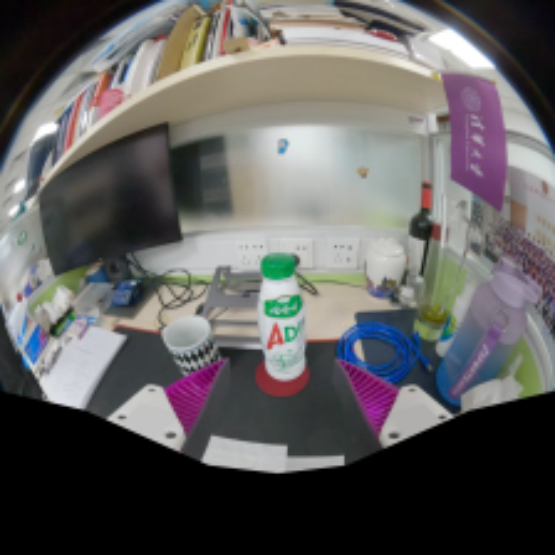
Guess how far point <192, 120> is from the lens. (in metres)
0.420
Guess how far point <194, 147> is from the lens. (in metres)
0.482
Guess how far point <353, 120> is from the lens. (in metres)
0.401
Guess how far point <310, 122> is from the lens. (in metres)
0.425
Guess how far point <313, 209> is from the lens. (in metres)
0.543
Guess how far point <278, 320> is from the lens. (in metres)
0.249
